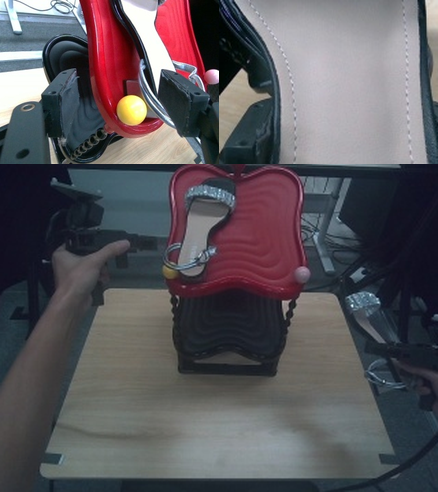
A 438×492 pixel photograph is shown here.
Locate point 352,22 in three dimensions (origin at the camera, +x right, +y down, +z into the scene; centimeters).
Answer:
(0.8, -1.9, 9.1)

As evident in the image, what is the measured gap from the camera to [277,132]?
0.267ft

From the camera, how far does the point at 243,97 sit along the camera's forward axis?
0.67 meters

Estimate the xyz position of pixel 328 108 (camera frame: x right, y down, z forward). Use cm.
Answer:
(0.0, 0.8, 8.5)

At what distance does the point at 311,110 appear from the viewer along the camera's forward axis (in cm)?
8.5

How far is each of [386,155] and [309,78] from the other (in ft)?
0.11

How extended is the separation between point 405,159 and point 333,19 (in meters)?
0.05

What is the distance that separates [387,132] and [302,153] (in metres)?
0.03

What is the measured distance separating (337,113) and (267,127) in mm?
22

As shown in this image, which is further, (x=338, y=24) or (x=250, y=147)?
(x=338, y=24)

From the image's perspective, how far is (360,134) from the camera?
0.270ft

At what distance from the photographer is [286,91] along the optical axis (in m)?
0.09

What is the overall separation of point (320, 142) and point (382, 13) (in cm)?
4.6

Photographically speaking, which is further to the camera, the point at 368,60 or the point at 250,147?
the point at 368,60

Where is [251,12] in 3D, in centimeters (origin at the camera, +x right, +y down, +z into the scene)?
(-2.3, -2.1, 8.6)

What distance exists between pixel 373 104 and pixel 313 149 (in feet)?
0.07

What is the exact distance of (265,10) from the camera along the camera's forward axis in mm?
87

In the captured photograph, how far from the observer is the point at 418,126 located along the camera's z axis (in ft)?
0.27

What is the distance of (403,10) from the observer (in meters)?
0.09

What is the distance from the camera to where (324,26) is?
9.0cm
